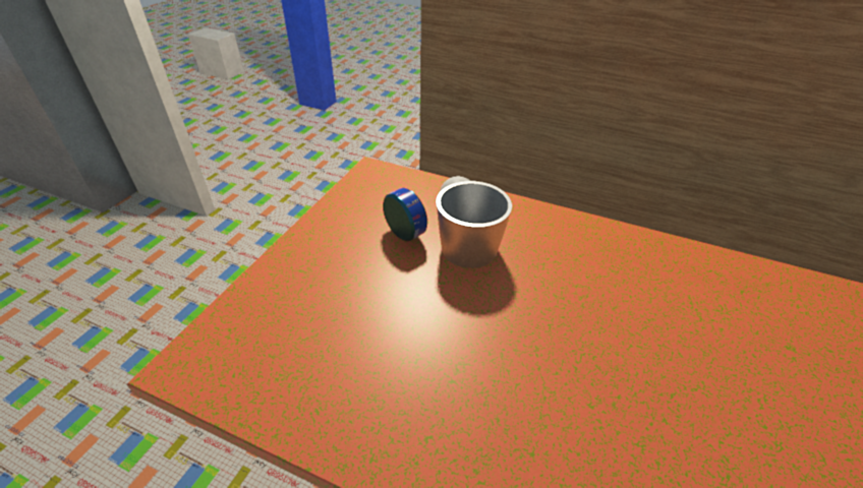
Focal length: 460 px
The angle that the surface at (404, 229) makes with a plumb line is 0 degrees.
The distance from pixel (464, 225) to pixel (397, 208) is 13 cm.
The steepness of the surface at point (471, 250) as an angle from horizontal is 83 degrees.
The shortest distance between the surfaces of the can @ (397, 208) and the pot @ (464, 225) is 2 cm.
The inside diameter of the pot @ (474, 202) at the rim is 10 cm.
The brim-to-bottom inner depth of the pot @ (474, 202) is 9 cm.
